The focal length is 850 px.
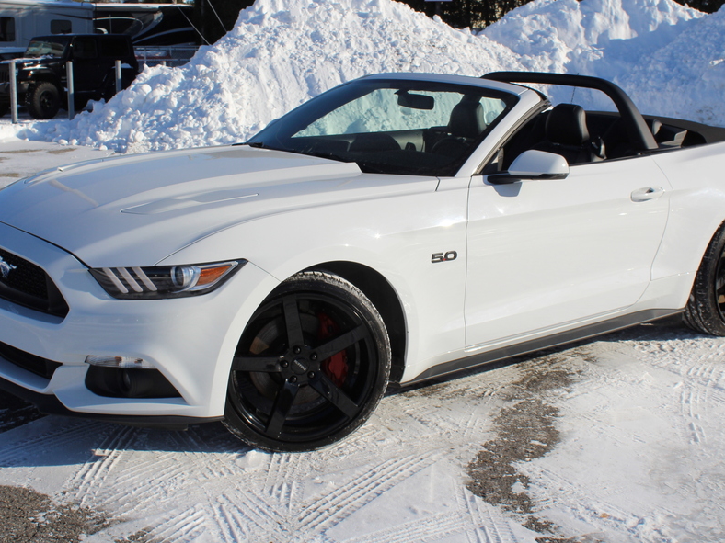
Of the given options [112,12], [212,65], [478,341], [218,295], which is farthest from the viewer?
[112,12]

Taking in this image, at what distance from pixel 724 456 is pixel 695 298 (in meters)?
1.46

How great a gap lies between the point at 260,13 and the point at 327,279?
1307cm

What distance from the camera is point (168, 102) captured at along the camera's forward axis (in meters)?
13.3

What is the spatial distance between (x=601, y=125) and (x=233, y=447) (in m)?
3.13

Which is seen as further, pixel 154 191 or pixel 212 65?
pixel 212 65

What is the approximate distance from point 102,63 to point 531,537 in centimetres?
1891

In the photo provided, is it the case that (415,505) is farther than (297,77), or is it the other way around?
(297,77)

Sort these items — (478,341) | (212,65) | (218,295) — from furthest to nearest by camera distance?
1. (212,65)
2. (478,341)
3. (218,295)

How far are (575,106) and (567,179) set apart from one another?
0.64m

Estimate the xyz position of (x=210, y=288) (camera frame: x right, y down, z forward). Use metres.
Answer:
(-0.54, 0.06, 3.00)

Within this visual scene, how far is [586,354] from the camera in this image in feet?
15.3

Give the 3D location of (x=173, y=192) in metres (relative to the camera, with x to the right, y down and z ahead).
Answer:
(-0.77, -0.32, 3.44)

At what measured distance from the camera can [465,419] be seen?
12.4ft

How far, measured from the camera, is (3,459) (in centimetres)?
329

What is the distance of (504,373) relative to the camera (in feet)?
14.3

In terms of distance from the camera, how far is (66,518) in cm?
289

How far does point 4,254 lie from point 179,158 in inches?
43.4

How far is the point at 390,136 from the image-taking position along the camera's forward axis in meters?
4.35

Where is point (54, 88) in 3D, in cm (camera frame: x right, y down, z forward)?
(-669, -398, 1839)

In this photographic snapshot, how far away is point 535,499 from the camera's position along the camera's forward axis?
10.1 ft

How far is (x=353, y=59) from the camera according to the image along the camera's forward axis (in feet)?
47.1

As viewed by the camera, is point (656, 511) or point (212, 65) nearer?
point (656, 511)
